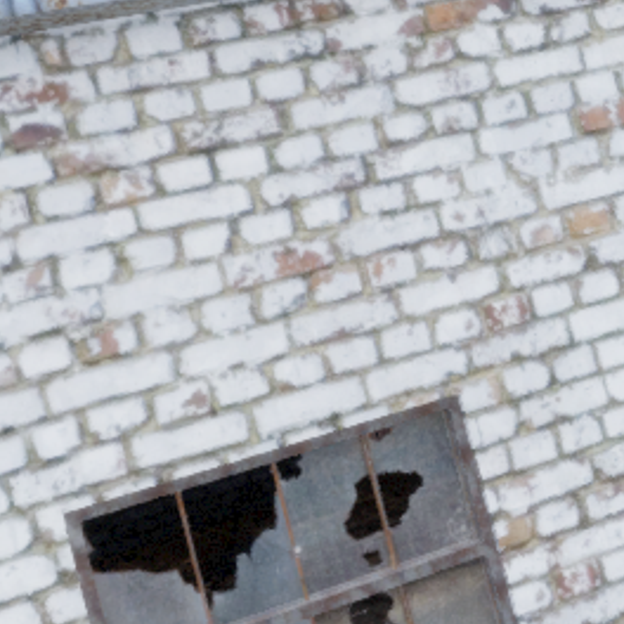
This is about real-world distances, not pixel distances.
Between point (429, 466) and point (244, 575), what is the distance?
4.42 m

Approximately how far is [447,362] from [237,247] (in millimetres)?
1755

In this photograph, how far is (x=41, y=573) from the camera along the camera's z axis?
4.63m

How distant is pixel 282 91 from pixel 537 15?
7.19 feet

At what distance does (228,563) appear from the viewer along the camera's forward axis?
1192 centimetres

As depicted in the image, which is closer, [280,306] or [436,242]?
[280,306]

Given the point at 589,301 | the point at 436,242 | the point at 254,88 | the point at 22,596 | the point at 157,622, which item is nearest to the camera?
the point at 22,596

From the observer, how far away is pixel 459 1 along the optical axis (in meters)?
5.86

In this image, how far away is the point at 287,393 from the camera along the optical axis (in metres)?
5.26

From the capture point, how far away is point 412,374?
561 centimetres

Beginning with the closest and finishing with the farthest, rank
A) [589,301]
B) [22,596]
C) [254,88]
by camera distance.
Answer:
[22,596] → [254,88] → [589,301]

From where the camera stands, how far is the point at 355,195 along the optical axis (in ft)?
18.0

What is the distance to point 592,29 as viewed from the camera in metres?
6.27

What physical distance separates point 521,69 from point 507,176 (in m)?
0.84

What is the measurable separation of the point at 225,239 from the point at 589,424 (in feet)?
10.1

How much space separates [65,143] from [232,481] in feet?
35.4

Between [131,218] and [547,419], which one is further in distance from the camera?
[547,419]

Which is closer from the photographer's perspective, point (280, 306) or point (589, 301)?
point (280, 306)

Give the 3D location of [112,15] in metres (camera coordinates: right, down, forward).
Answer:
(-1.35, -2.00, 4.83)

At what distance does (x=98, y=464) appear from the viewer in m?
4.78

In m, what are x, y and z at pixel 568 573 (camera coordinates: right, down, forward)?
(1.78, 1.87, 6.01)

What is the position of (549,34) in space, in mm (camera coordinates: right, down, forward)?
(1767, -2157, 6133)

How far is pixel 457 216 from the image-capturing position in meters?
5.79
